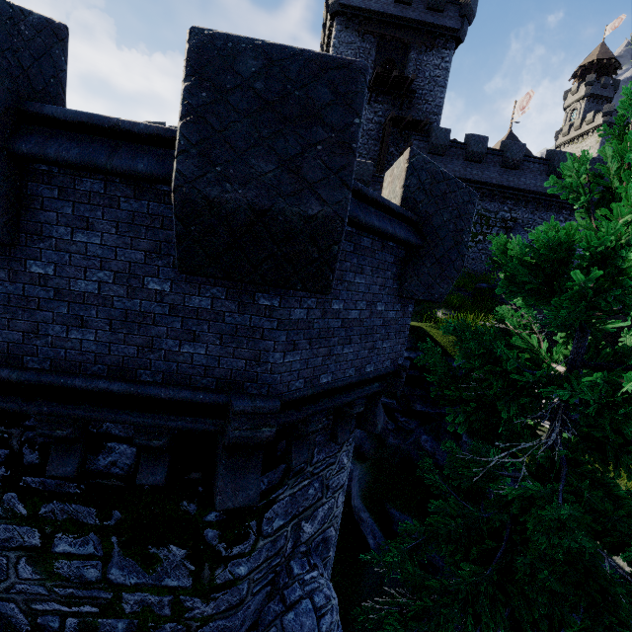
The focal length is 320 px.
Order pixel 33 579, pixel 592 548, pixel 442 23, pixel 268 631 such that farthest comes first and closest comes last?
1. pixel 442 23
2. pixel 268 631
3. pixel 33 579
4. pixel 592 548

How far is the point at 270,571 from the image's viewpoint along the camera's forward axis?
15.9 ft

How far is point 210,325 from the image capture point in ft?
10.7

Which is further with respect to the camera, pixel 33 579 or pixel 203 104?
pixel 33 579

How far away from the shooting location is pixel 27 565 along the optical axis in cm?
397

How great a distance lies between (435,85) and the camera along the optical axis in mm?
25750

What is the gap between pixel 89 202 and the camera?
9.91 feet

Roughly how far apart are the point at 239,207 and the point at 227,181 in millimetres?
209

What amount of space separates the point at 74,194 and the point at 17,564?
4610 mm

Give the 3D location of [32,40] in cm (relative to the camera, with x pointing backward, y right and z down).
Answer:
(-287, -258, -250)

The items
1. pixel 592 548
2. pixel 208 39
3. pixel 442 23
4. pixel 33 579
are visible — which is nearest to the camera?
pixel 208 39

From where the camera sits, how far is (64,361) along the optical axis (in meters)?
3.21

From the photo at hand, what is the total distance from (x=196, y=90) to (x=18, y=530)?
5370 mm

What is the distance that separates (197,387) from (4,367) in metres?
1.87

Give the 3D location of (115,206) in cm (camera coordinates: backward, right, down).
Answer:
(-304, -194, -105)

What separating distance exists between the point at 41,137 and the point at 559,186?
6753mm

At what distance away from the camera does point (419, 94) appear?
25.8 m

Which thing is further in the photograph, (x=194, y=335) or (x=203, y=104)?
(x=194, y=335)

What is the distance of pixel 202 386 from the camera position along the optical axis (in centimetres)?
335

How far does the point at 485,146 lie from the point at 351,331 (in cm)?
2658

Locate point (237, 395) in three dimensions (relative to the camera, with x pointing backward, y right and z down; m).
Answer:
(-3.28, -0.82, 0.83)

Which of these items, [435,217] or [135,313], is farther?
[435,217]

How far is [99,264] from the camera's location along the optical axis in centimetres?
311
